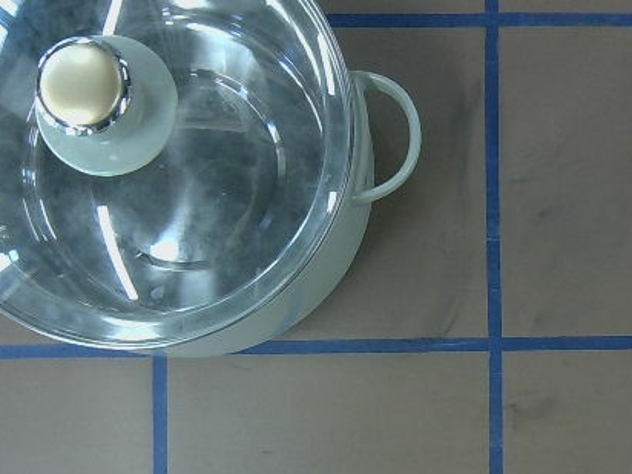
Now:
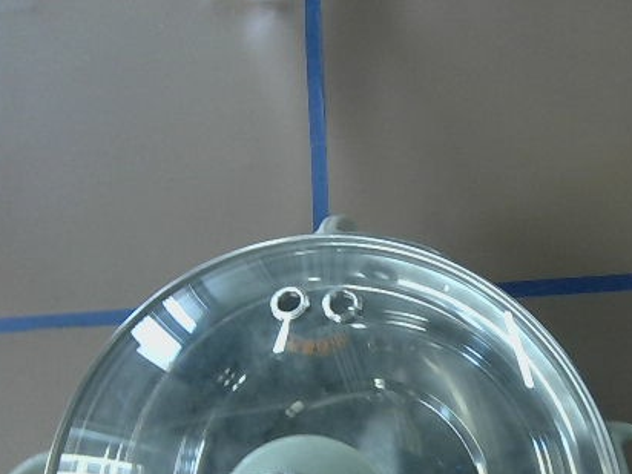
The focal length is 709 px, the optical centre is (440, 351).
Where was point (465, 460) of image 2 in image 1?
[262, 131]
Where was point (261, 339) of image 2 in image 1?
[92, 7]
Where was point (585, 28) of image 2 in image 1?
out of view
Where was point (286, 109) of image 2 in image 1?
out of view
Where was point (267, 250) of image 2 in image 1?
out of view
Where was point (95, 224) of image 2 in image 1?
out of view
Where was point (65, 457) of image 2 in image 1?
out of view
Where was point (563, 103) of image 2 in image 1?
out of view
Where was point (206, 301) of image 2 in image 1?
out of view
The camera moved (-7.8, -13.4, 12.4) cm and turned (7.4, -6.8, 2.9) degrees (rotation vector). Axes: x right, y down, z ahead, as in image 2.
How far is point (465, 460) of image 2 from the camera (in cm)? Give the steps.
In image 1: (262, 131)
Lens distortion: small
Without the rotation = (262, 131) rotated by (-7.4, 6.8, -2.9) degrees = (345, 238)
Disparity in y = 238 - 460 = -222 px
Pixels from centre = 238 - 351 = -113 px
Depth = (focal length · move down - pixels from centre · move ahead) / disparity = (709 · (-13.4) - (-113) · 12.4) / (-222) = (-9500.6 - (-1401.2)) / (-222) = -8099.4 / (-222) = 36.5 cm
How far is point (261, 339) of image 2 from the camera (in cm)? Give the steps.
In image 1: (92, 7)
Lens distortion: small
Without the rotation = (92, 7) rotated by (-7.4, 6.8, -2.9) degrees = (192, 141)
Disparity in y = 141 - 339 = -198 px
Pixels from centre = 141 - 351 = -210 px
Depth = (focal length · move down - pixels from centre · move ahead) / disparity = (709 · (-13.4) - (-210) · 12.4) / (-198) = (-9500.6 - (-2604)) / (-198) = -6896.6 / (-198) = 34.8 cm
